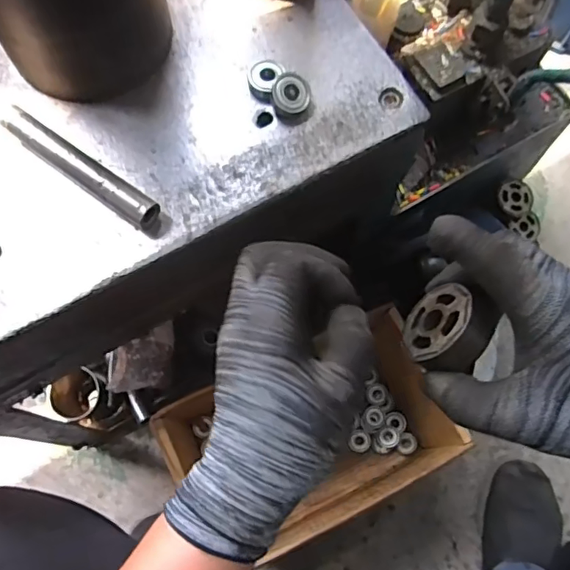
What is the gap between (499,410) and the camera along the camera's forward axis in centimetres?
27.7

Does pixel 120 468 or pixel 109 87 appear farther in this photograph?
pixel 120 468

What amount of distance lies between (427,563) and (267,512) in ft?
1.83

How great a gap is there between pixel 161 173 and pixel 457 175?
0.36 m

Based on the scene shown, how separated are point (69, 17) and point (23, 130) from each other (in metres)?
0.09

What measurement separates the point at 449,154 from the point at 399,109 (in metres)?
0.23

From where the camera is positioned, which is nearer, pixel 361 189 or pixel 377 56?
pixel 377 56

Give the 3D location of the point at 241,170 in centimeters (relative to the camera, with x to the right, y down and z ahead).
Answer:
(-3.3, -8.6, 41.0)

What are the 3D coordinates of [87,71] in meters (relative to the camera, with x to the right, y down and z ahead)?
(-0.145, -0.156, 0.402)

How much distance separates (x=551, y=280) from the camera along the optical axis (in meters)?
0.28

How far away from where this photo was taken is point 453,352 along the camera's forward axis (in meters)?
0.29

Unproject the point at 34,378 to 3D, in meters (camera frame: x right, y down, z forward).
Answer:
(-0.210, 0.080, 0.448)

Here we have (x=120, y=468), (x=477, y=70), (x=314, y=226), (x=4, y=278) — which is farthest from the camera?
(x=120, y=468)

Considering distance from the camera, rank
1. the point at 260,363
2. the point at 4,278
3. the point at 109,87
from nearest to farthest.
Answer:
the point at 260,363
the point at 4,278
the point at 109,87

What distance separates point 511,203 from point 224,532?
599 mm

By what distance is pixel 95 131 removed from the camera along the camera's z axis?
1.359ft

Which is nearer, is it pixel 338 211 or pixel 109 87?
pixel 109 87

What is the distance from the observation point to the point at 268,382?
260 mm

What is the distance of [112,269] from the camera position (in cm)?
38.2

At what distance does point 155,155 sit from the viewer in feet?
1.34

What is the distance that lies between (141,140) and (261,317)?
21.5 centimetres

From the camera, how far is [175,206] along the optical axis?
0.40 m

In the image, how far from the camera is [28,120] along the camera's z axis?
15.60 inches
